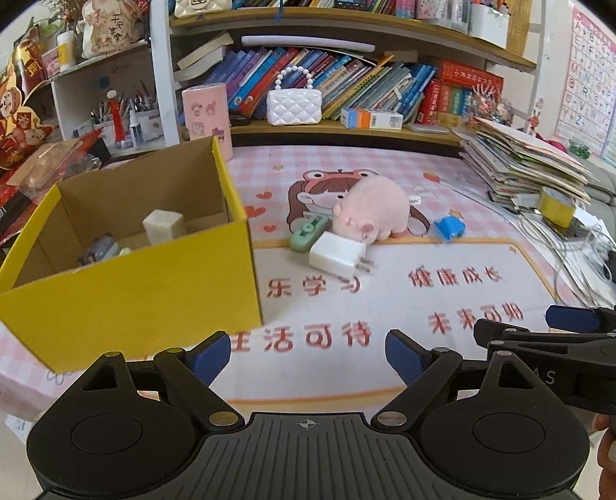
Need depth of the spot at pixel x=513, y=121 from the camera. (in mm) 627
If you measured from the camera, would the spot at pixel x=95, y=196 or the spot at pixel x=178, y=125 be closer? spot at pixel x=95, y=196
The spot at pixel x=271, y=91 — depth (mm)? 574
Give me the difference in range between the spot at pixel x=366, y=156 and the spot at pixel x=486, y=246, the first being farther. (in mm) 224
